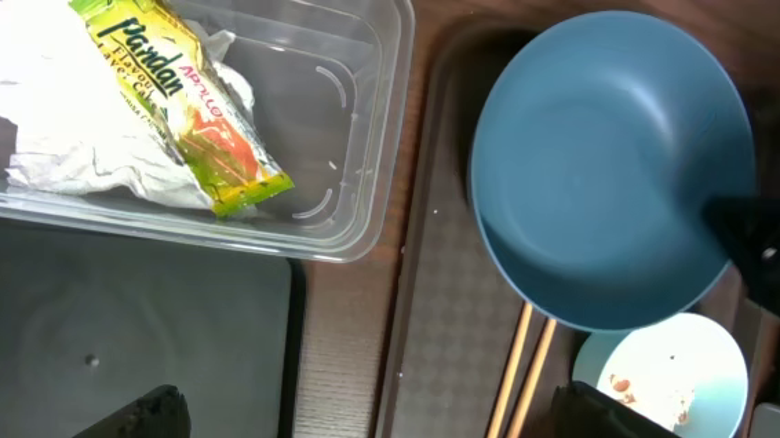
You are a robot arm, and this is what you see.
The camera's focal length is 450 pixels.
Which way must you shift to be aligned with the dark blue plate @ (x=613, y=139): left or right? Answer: right
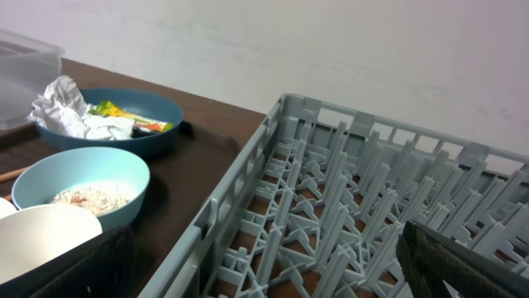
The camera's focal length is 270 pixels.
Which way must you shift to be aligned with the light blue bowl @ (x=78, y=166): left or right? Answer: left
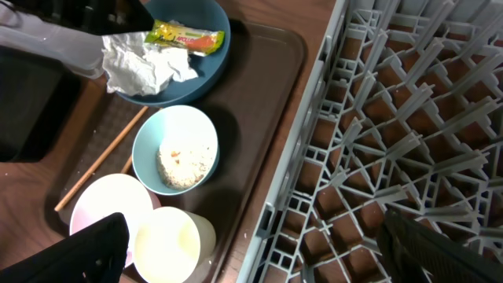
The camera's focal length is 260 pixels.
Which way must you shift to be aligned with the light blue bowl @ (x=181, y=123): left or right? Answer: left
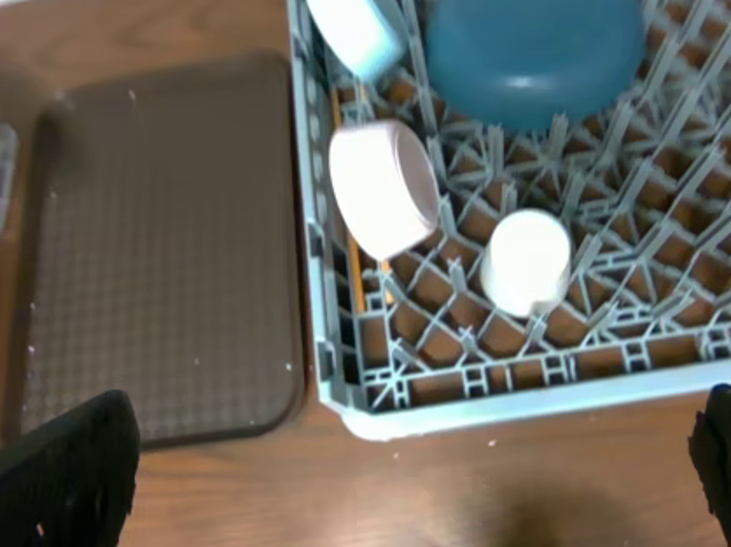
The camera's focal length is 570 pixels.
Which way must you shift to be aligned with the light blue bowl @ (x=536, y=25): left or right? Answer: right
